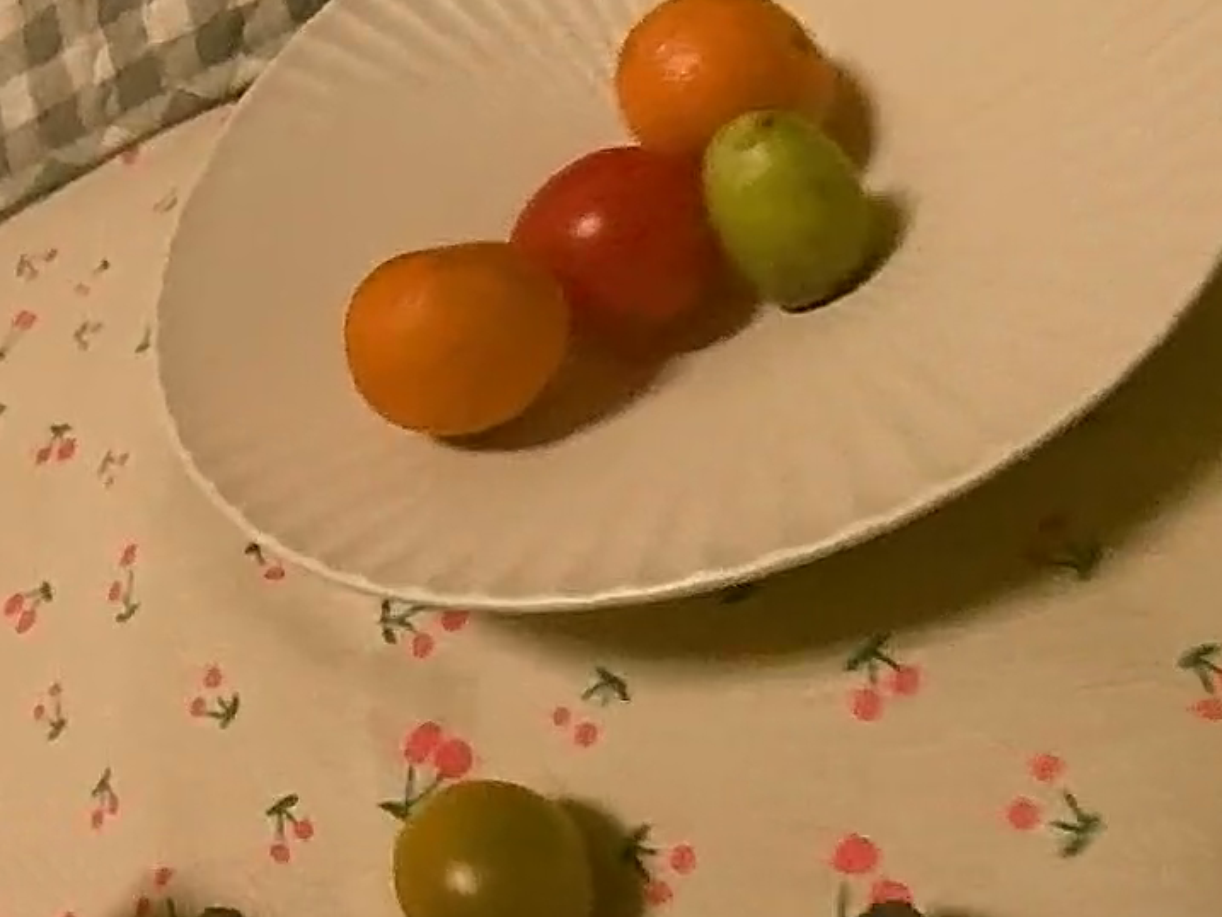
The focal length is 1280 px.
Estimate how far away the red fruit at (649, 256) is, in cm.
23.1
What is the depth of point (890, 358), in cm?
19.3
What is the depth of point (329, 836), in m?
0.22
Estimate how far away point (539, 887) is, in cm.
17.9
